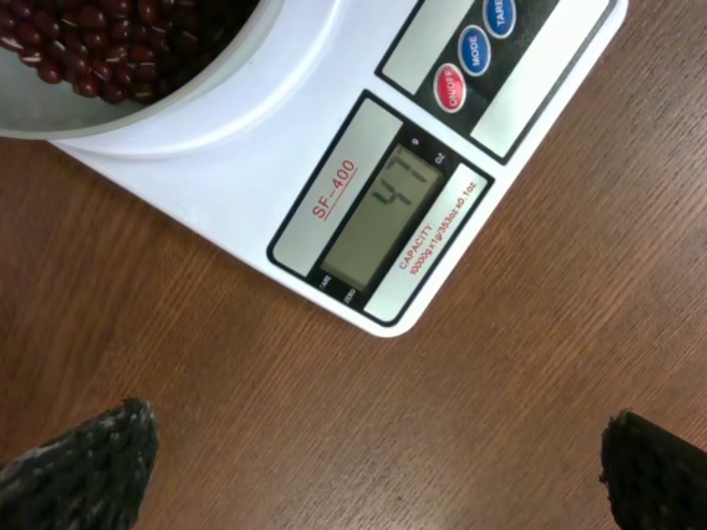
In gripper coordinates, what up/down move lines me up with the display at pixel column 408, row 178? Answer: up 0.025 m
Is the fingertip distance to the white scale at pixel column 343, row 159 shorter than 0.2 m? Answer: yes
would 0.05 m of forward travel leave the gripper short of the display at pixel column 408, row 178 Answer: yes
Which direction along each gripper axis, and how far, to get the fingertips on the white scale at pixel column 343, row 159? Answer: left 0.015 m / up 0.032 m / forward 0.094 m
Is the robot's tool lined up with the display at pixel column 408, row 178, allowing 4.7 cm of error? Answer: yes
